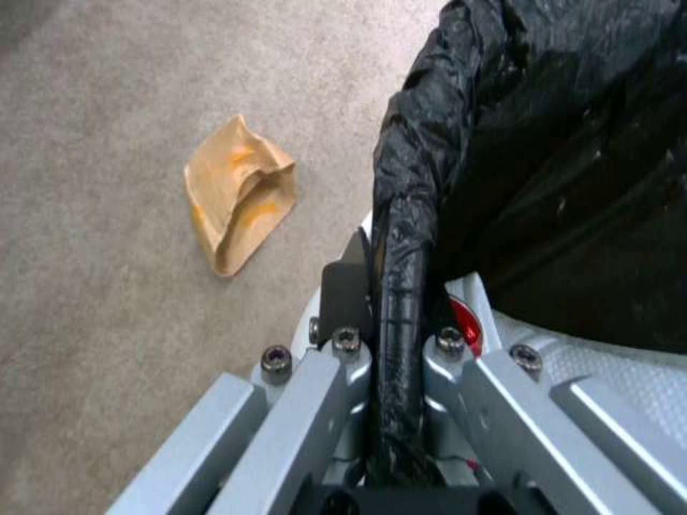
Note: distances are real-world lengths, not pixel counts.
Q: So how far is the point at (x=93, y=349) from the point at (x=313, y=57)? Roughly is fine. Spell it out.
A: Fifty-three centimetres
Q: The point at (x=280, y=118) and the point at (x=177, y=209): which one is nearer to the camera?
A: The point at (x=177, y=209)
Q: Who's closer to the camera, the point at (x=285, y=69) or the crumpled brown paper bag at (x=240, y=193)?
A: The crumpled brown paper bag at (x=240, y=193)
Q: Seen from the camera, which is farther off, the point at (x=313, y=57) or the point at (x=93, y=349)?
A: The point at (x=313, y=57)
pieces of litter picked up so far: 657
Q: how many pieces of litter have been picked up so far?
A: 657 pieces
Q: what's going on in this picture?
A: a metal gripper is pinching the edge of a shiny black plastic bag, with a crumpled piece of stained brown paper lying on the grey floor to the left.
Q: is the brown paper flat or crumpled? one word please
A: crumpled
